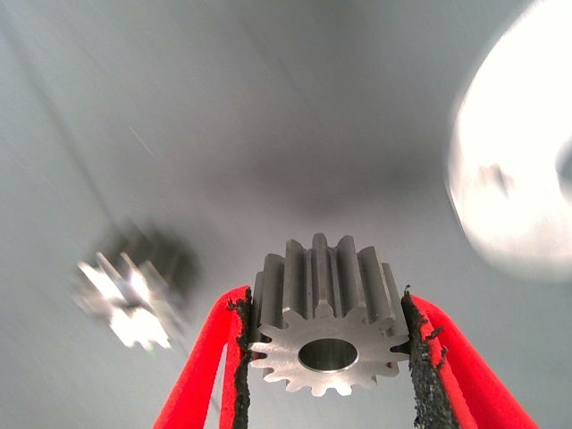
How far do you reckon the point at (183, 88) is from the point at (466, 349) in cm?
13.0
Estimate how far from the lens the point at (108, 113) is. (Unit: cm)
14.1
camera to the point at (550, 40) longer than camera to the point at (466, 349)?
yes
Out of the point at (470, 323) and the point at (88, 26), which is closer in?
point at (88, 26)
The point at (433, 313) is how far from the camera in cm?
8.2
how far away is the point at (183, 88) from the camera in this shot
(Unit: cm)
13.8
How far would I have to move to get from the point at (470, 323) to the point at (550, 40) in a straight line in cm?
16.7
